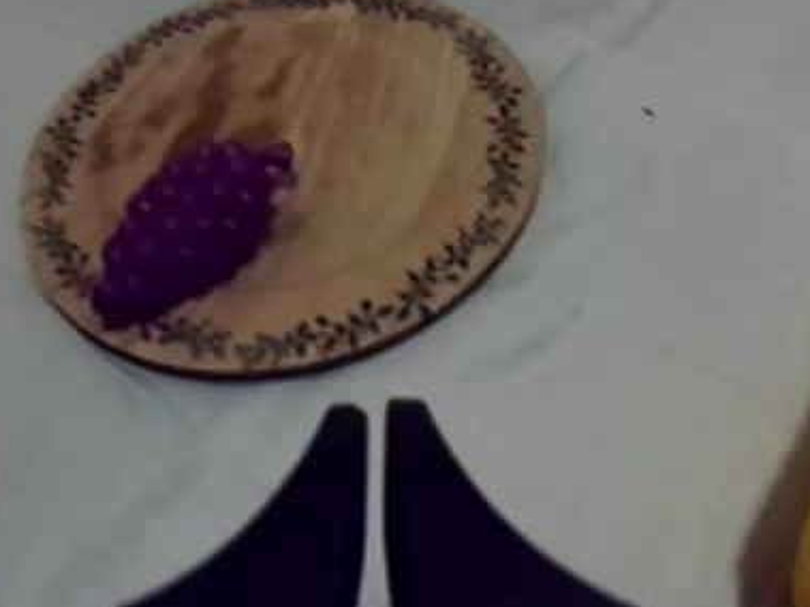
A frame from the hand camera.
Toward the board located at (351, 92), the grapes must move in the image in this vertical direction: up.
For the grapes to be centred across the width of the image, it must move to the right.
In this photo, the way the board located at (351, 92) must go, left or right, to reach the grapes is left.
